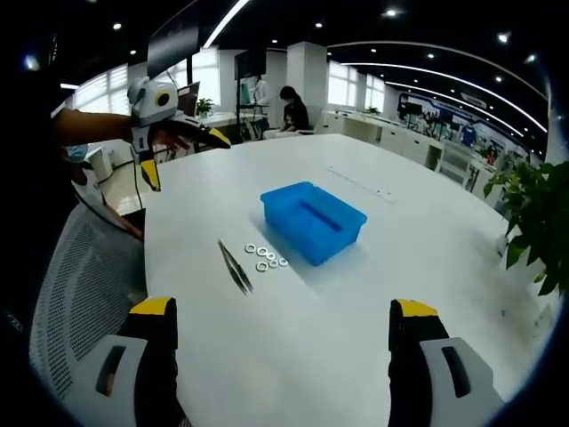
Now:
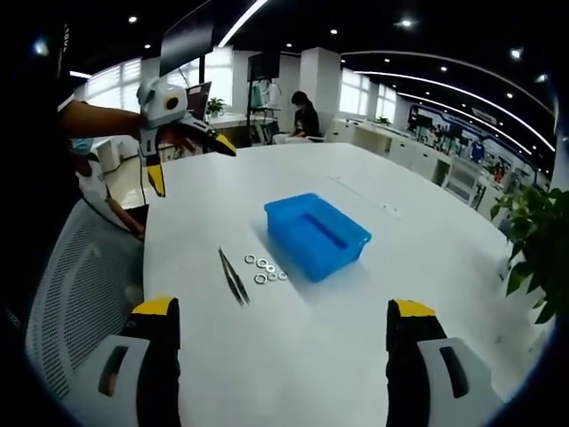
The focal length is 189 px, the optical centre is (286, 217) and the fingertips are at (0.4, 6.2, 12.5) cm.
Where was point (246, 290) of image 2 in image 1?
[248, 279]
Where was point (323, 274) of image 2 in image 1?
[322, 258]
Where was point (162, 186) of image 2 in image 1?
[156, 180]
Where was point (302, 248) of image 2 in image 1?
[300, 234]
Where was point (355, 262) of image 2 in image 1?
[353, 245]
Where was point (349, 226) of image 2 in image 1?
[345, 210]
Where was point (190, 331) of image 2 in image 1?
[194, 324]
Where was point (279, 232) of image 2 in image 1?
[277, 221]
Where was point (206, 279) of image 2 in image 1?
[208, 272]
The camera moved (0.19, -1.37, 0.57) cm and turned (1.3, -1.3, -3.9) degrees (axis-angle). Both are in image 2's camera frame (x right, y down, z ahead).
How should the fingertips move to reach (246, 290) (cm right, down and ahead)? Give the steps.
Same point in image 1: (248, 279)
Lens distortion: small
With the camera's turn undone = (248, 279) rotated by (-1.3, 1.3, 3.9) degrees = (248, 281)
Parallax in y = 281 − 290 = -9 px, too small to triangulate
Depth ≈ 25.5 cm
Right of the camera ≈ -5.9 cm
Down from the camera ≈ 10.6 cm
Offset = (right, down, depth) − fingertips = (-5.9, 10.6, 25.5) − (0.4, 6.2, 12.5) = (-6.3, 4.4, 13.0) cm
Would the fingertips close on that exact spot? no
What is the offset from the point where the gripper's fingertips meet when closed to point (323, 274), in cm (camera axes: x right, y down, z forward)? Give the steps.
Same point in image 1: (322, 258)
Lens distortion: small
With the camera's turn undone = (322, 258) rotated by (-1.3, 1.3, 3.9) degrees = (324, 265)
Parallax in y = 265 − 274 = -9 px, too small to triangulate
Depth ≈ 26.8 cm
Right of the camera ≈ 5.4 cm
Down from the camera ≈ 8.5 cm
Offset = (right, down, depth) − fingertips = (5.4, 8.5, 26.8) − (0.4, 6.2, 12.5) = (5.0, 2.3, 14.3) cm
Would the fingertips close on that exact spot? no
